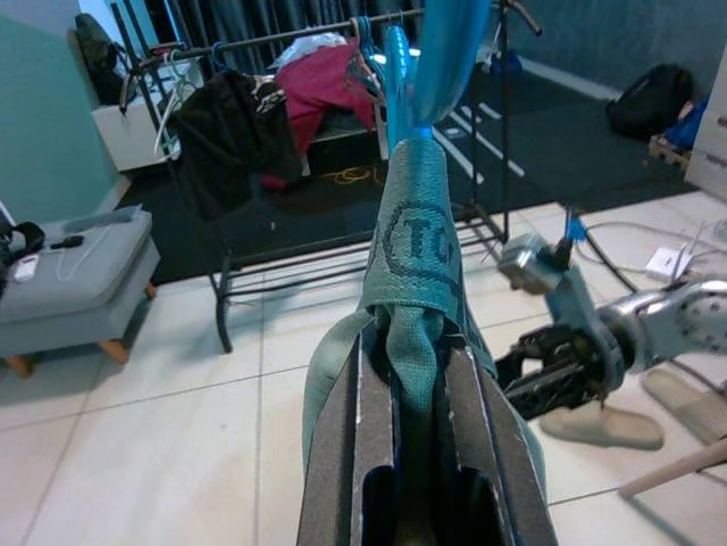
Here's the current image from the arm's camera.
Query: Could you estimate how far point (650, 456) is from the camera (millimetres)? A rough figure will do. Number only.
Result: 1046
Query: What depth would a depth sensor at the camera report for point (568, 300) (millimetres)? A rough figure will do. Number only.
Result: 410
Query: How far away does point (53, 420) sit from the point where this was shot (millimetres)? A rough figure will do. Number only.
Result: 1278
